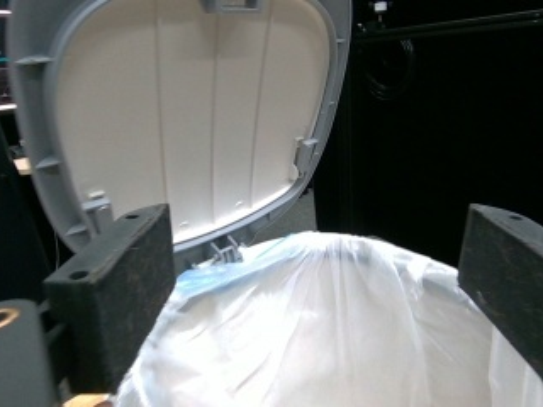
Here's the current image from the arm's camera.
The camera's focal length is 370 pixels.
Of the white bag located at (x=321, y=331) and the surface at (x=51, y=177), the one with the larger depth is the white bag located at (x=321, y=331).
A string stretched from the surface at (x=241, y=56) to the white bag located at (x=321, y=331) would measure 206 mm.
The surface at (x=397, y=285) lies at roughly 252 mm from the camera.
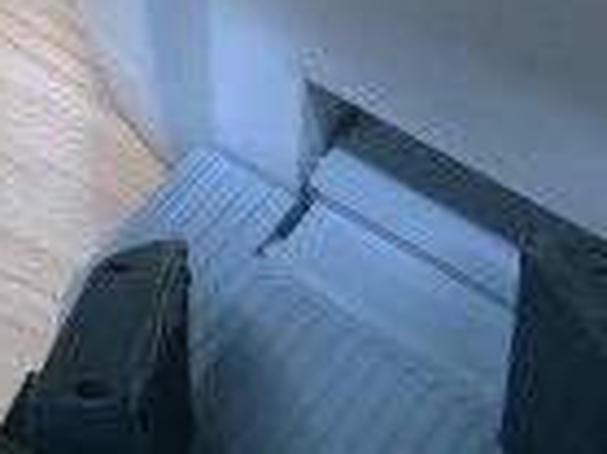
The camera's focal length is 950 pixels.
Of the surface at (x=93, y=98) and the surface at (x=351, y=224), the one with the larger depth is the surface at (x=93, y=98).
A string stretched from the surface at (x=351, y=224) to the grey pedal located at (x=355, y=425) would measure 27 mm.
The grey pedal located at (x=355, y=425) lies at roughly 113 mm from the camera.
